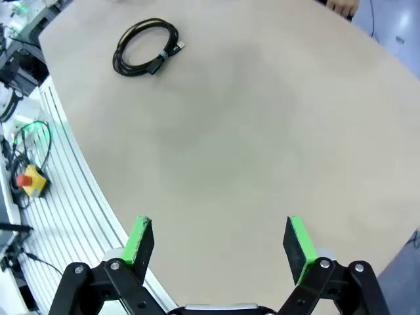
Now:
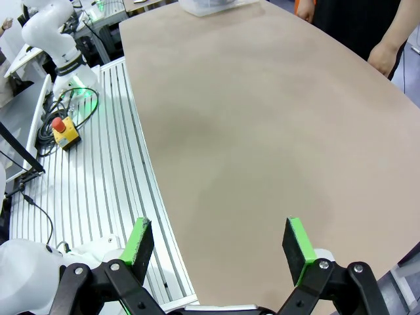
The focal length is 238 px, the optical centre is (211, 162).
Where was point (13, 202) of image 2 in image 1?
[21, 263]
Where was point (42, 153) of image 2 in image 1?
[23, 205]
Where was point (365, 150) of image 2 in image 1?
[342, 146]
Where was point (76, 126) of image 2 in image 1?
[40, 168]
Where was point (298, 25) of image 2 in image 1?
out of view
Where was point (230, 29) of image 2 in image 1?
[153, 9]
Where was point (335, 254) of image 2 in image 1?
hidden
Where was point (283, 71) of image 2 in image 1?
[227, 56]
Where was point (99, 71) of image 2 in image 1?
[39, 94]
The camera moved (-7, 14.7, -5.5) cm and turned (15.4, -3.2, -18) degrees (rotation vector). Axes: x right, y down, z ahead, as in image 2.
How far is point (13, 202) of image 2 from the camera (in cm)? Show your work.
Same point in image 1: (21, 263)
Lens distortion: too large to triangulate
Depth ~ 60.0 cm
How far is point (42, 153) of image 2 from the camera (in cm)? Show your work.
Same point in image 1: (23, 205)
Lens distortion: too large to triangulate
Depth ~ 69.7 cm
